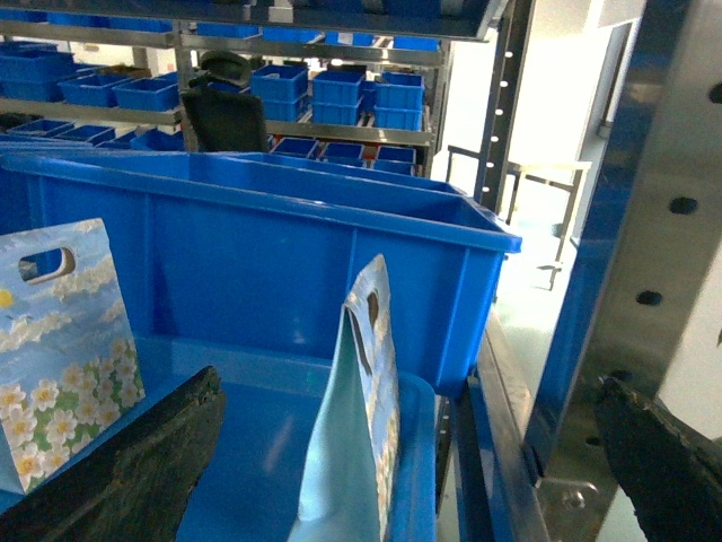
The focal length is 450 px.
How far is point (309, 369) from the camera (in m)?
0.419
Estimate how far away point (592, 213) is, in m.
0.247
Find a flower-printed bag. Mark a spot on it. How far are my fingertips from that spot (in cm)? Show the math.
Where the fingertips would meet: at (409, 382), depth: about 10.1 cm
Flower-printed bag: at (71, 381), depth: about 30.4 cm
Forward = object depth - fingertip depth = 30.4 - 10.1 = 20.3 cm
Right of the fingertips: about -21.1 cm
Down from the fingertips: about 4.6 cm
Total distance = sqrt(forward^2 + right^2 + down^2) = sqrt(20.3^2 + (-21.1)^2 + 4.6^2) = 29.6 cm
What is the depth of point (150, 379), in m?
0.408
